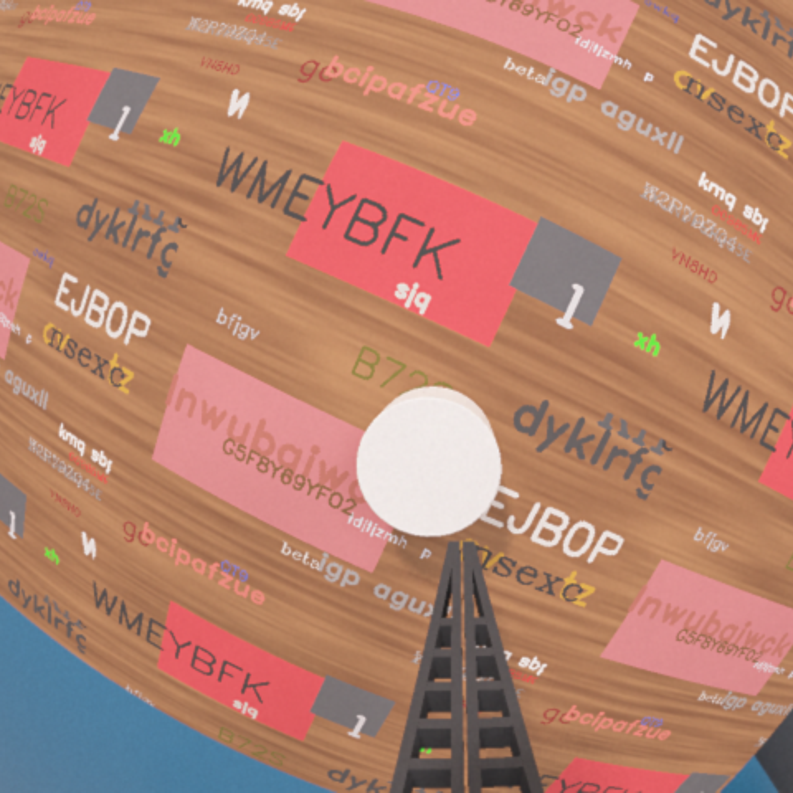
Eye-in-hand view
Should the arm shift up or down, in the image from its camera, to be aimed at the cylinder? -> Up.
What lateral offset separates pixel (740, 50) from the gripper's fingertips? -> Right by 4 inches.
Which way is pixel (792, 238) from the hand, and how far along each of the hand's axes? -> Right by 5 inches; up by 3 inches; forward by 2 inches.
